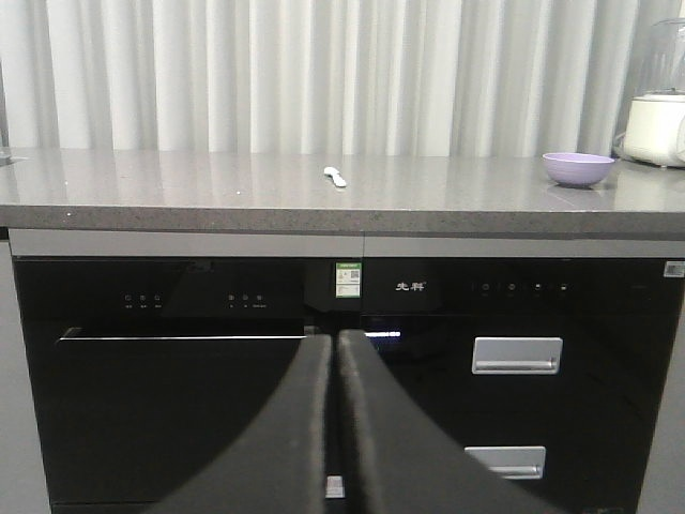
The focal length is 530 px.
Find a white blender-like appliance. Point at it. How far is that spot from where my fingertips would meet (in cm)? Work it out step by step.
Where the fingertips would meet: at (330, 369), depth ≈ 12.0 cm
White blender-like appliance: at (655, 131), depth ≈ 134.5 cm
Ahead = object depth − fingertip depth = 134.5 − 12.0 = 122.5 cm
Right of the fingertips ≈ 81.7 cm
Down from the fingertips ≈ -29.4 cm
Straight-line distance = √(ahead² + right² + down²) = √(122.5² + 81.7² + (-29.4)²) = 150.2 cm
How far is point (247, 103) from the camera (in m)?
1.476
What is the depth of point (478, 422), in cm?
103.1
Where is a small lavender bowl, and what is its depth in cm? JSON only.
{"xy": [574, 170], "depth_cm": 105.2}
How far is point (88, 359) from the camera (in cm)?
93.6
